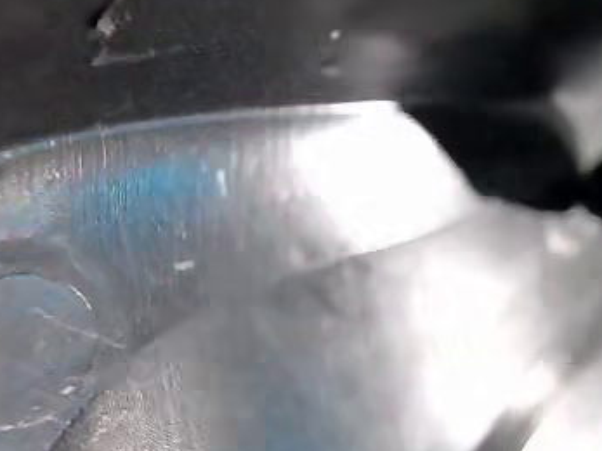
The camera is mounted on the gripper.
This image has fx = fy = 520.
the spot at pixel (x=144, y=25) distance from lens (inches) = 2.6
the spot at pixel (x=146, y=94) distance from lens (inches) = 2.8
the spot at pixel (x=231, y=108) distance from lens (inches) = 3.1
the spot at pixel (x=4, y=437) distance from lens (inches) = 2.8
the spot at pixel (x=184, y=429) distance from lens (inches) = 3.1
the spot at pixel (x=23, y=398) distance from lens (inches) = 2.9
